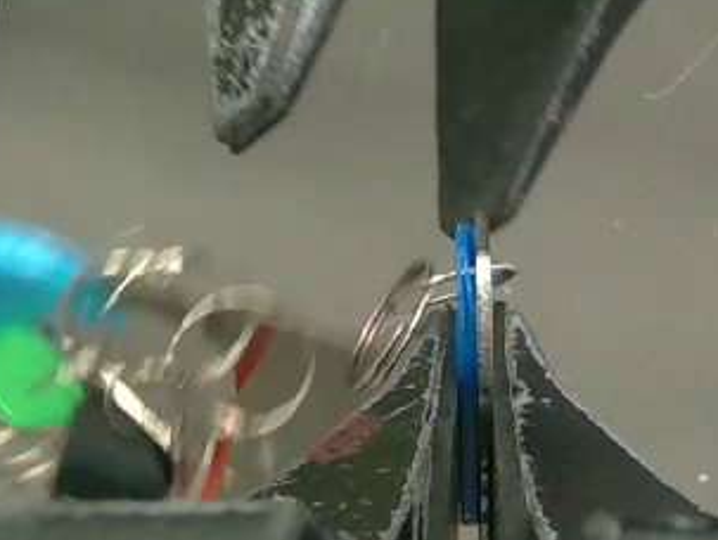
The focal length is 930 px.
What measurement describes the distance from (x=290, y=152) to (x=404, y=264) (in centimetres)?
8.9

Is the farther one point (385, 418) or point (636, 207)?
point (636, 207)

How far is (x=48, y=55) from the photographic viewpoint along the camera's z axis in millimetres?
505

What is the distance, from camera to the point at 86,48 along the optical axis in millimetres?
515

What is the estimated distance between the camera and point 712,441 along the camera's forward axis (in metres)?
0.55

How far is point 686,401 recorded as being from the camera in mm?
553

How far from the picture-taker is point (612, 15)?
150 mm

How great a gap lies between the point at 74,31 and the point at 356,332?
22.2 cm

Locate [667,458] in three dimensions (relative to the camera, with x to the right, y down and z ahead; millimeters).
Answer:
(180, 111, 531)

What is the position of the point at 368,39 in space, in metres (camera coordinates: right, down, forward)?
(0.006, -0.147, 0.588)

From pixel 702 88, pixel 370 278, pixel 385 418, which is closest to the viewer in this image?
pixel 385 418

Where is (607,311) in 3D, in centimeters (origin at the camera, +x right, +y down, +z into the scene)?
(15.3, 2.6, 56.1)

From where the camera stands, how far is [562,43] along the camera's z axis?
15.0 centimetres

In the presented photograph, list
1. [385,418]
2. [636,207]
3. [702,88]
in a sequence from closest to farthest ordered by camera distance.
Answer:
[385,418]
[636,207]
[702,88]

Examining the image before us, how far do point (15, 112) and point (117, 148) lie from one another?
50mm

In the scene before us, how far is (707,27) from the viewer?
28.69 inches

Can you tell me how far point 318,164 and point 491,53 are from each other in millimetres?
372

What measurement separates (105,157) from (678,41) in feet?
1.48

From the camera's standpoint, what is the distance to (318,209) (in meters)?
0.52

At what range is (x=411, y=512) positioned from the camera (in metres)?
0.07

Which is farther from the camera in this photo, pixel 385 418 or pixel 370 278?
pixel 370 278

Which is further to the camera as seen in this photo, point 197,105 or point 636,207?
point 636,207

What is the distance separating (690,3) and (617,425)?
395 mm
